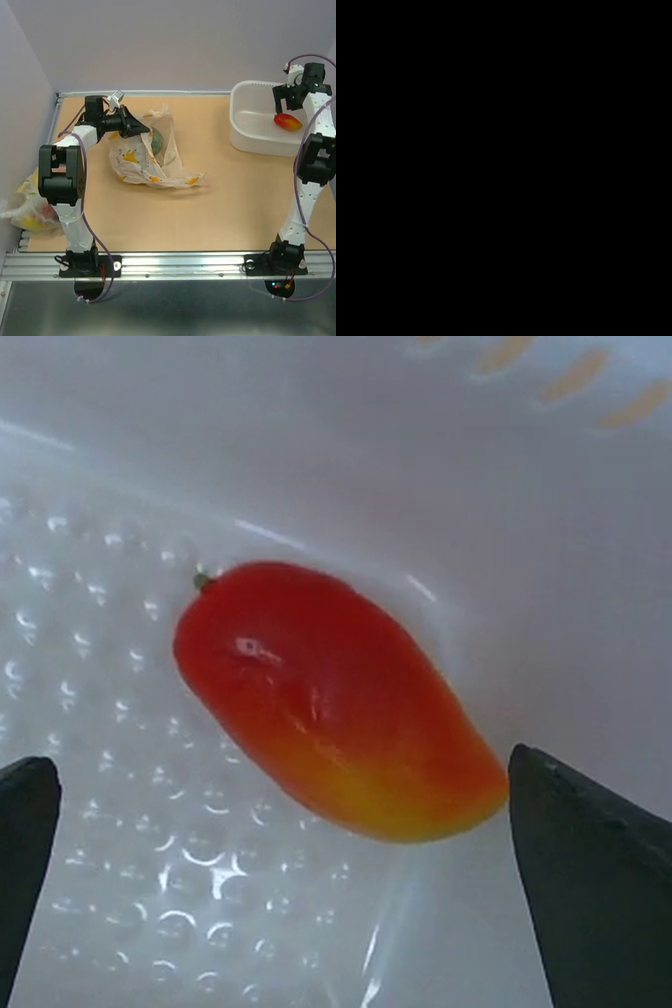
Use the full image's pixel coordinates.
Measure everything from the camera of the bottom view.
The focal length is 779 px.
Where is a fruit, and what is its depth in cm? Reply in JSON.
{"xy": [335, 706], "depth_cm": 22.0}
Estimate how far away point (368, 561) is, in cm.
25.7
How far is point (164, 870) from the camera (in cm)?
26.6
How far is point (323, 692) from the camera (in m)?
0.220
